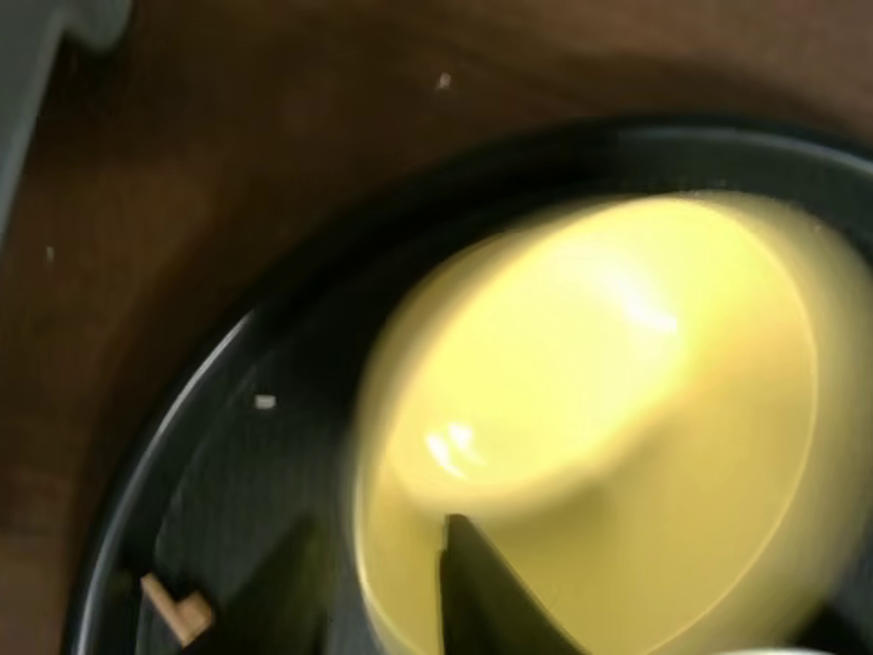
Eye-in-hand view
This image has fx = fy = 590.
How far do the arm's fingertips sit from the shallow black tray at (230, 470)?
9.7 centimeters
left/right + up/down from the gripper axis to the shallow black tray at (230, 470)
4.6 centimeters left / 4.4 centimeters down
